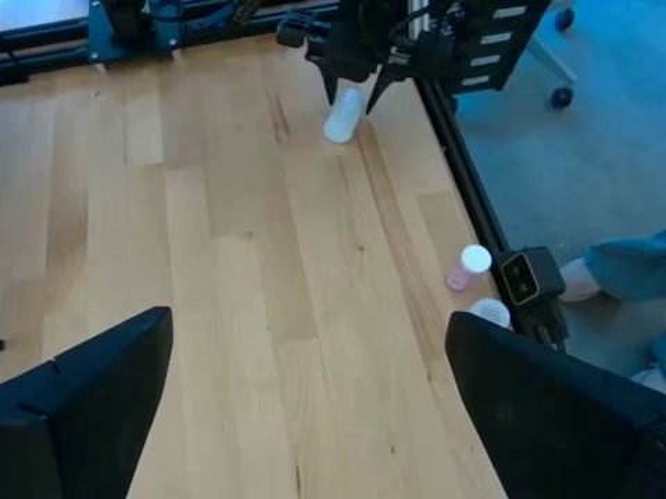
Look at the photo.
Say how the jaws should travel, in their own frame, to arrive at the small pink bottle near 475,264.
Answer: Move 173 mm to the right, 91 mm down and 280 mm forward.
